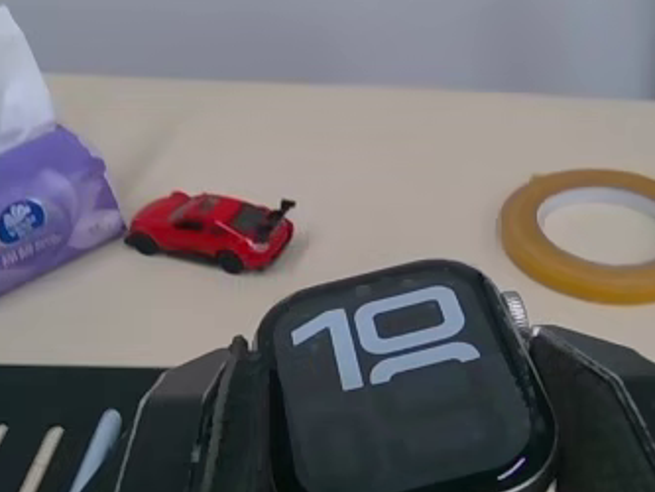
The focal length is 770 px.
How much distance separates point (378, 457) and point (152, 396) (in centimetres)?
2.8

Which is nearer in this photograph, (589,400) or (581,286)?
(589,400)

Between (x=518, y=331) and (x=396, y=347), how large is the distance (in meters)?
0.016

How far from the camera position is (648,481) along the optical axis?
66 millimetres

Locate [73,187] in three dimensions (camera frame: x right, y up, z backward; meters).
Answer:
(-0.146, 0.033, -0.440)

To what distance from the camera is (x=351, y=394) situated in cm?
9.6

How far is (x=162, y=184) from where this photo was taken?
1.710 feet

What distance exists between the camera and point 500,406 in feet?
0.300

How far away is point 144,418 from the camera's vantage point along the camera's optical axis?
0.245ft

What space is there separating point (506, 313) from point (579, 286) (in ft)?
0.999

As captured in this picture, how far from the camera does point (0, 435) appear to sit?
133 millimetres

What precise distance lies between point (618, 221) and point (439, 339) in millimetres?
367

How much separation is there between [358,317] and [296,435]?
0.064ft

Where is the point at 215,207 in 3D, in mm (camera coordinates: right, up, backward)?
(-66, 22, -451)

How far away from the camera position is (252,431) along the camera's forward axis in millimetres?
77

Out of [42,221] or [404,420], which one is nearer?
[404,420]

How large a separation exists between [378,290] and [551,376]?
0.087 feet

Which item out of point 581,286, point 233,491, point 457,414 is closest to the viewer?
point 233,491

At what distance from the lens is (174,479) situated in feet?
0.214

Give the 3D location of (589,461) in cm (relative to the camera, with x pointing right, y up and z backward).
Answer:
(2.8, -2.3, -8.1)

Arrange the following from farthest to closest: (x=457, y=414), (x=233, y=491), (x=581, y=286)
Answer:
(x=581, y=286)
(x=457, y=414)
(x=233, y=491)

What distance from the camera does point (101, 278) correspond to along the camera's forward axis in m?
0.445
